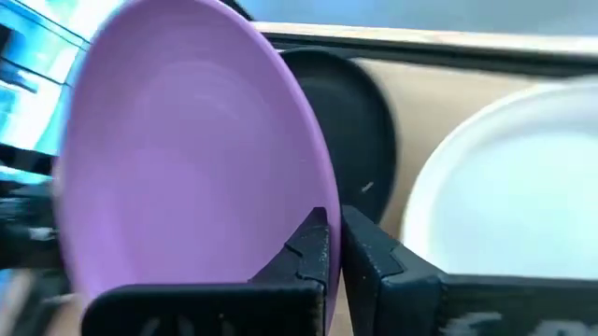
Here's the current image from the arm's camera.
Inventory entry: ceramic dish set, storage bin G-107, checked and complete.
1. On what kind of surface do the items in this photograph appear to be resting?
The items appear to be resting on a flat, tan-coloured surface.
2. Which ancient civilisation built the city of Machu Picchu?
Machu Picchu was built by the Inca civilisation in the fifteenth century.
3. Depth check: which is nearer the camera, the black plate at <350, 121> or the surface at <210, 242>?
the surface at <210, 242>
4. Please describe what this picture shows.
The picture shows a black gripper at the edge of a purple plate, with a dark round item behind it, a white dish to the right, and a blurry background at the left.
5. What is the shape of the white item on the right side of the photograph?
Round and dish-like
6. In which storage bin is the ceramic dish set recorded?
The ceramic dish set is recorded in storage bin G-107.
